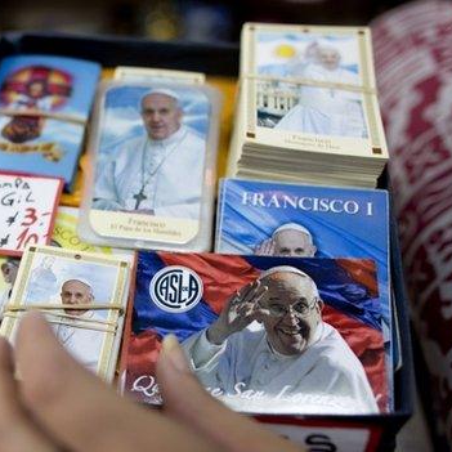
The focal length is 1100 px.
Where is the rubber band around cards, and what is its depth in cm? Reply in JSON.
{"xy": [66, 307], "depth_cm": 61.3}
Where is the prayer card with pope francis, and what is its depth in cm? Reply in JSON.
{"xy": [263, 331], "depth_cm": 59.3}
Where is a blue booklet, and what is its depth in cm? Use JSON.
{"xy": [307, 226], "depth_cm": 65.1}
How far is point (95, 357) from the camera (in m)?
0.596
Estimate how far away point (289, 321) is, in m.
0.594
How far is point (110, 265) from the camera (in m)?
0.642
